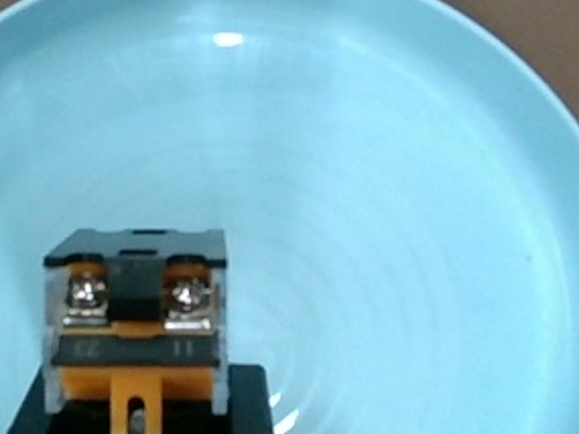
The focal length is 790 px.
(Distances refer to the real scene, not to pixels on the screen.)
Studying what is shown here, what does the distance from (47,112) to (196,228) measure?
43 millimetres

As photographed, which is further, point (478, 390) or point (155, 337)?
point (478, 390)

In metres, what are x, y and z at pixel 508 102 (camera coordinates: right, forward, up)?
(0.048, 0.178, 0.026)

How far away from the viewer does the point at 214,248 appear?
5.39 inches

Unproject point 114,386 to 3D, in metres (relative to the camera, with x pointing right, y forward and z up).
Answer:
(-0.028, 0.125, -0.027)

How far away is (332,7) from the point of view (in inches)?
6.70

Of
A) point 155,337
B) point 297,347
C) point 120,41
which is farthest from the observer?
point 297,347

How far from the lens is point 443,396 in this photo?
198 millimetres

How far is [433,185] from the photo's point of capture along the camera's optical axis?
0.188 m

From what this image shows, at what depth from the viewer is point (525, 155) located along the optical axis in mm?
184

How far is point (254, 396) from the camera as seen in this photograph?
0.489 feet

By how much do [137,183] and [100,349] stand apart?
6.2 centimetres

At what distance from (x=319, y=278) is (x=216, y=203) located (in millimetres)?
30

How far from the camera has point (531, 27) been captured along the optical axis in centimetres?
19.1

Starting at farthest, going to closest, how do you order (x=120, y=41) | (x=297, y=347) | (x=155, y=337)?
(x=297, y=347) > (x=120, y=41) > (x=155, y=337)

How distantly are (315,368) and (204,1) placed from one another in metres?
0.090

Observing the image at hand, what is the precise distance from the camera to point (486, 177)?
187 millimetres

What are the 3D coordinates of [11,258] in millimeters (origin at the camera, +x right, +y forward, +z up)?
(-64, 178, -10)

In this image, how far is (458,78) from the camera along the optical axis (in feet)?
0.584

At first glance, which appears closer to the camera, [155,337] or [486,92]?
[155,337]

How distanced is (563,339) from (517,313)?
12 mm

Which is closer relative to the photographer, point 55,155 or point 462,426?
point 55,155

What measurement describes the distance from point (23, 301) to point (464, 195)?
0.345 feet
